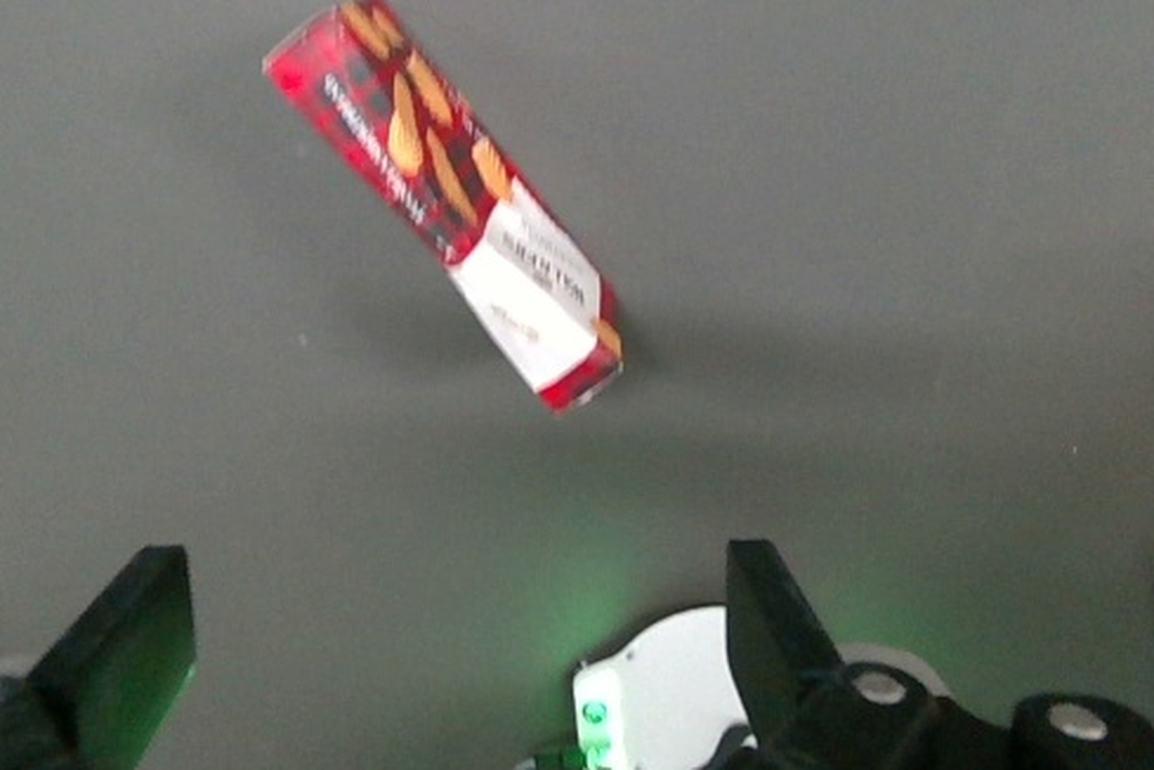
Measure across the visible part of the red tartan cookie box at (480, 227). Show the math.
True size ≈ 21.2 cm
Endpoints: (312, 20), (606, 381)
Apparent size = √((606 − 312)² + (381 − 20)²) = 466 px
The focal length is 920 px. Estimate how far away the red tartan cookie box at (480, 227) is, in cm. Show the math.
Depth = focal length × true size ÷ apparent size = 920 × 21.2 ÷ 466 = 41.9 cm
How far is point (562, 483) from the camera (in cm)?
56.7
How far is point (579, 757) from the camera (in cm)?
60.8
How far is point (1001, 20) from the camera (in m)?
0.475
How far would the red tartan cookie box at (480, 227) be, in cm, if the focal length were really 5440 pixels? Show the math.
Depth = focal length × true size ÷ apparent size = 5440 × 21.2 ÷ 466 = 247.5 cm
